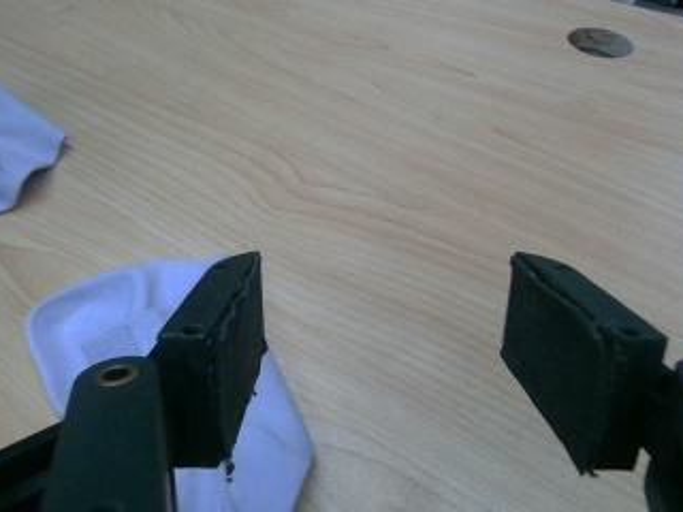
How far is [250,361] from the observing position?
0.089 m

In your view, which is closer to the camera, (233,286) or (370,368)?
(233,286)

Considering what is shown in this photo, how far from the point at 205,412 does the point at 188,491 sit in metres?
0.107

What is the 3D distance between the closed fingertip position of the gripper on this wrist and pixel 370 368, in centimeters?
8.5

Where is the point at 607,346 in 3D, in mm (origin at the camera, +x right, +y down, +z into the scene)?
(40, 14, 69)

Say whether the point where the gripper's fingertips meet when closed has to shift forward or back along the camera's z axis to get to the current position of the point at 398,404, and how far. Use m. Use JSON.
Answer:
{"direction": "forward", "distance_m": 0.066}

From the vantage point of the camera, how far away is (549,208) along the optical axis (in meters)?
0.246

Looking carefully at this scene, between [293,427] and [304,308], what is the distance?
5.6cm

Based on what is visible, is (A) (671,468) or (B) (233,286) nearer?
(A) (671,468)

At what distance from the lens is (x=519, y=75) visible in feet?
1.085

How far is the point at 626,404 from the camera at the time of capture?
69 millimetres

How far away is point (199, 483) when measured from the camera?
159mm

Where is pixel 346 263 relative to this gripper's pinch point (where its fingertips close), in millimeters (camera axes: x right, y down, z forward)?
(-7, -3, 110)

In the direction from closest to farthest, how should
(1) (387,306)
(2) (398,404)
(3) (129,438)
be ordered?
(3) (129,438), (2) (398,404), (1) (387,306)

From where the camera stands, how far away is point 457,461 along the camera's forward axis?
0.542 ft

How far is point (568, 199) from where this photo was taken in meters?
0.250

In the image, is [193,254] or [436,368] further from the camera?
[193,254]

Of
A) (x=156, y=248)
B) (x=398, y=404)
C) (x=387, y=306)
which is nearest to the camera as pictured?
(x=398, y=404)

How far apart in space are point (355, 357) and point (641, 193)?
188 millimetres

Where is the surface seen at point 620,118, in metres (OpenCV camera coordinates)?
(0.181, -0.090, 0.299)

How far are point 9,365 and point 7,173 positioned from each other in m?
0.118

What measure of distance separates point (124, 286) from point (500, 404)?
165 mm

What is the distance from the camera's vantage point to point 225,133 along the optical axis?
28.7 cm

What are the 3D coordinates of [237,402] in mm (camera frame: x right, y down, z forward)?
(-18, 25, 81)

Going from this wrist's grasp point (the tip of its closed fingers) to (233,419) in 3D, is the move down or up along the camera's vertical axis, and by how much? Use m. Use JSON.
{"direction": "down", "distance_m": 0.021}

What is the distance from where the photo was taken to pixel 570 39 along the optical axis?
36.6 centimetres

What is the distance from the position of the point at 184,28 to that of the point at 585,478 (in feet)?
1.314
